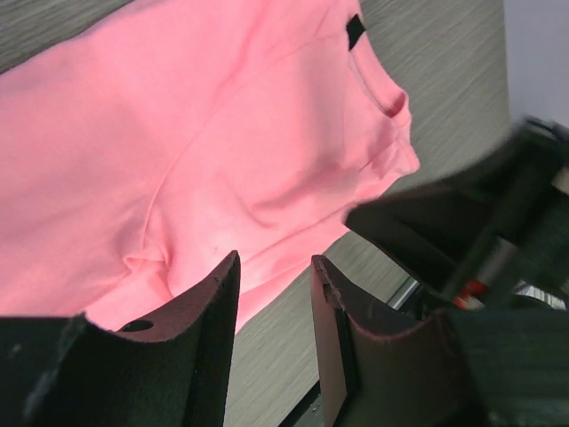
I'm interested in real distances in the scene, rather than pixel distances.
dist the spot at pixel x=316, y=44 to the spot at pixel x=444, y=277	18.2 cm.
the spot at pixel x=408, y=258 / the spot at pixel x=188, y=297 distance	16.1 cm.
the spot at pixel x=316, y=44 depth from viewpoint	25.2 cm.
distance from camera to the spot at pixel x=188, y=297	9.3 cm.
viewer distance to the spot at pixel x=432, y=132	36.6 cm.
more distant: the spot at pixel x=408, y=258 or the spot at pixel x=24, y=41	The spot at pixel x=408, y=258.
